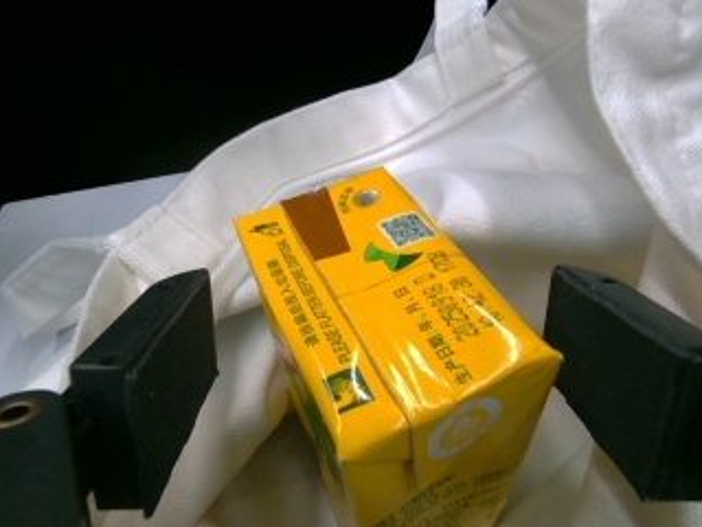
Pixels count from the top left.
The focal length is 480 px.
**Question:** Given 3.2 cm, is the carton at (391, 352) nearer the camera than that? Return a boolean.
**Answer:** False

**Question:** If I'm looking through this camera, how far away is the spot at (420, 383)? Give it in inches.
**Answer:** The spot at (420, 383) sits about 3.0 in away.

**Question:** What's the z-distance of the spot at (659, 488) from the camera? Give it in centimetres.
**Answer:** That's 7.0 cm.

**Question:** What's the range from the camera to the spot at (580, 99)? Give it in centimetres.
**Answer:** 18.9 cm from the camera.

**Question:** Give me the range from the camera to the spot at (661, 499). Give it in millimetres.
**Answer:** Depth: 71 mm.

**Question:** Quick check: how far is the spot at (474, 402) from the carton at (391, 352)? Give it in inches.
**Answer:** They're about 0.6 in apart.

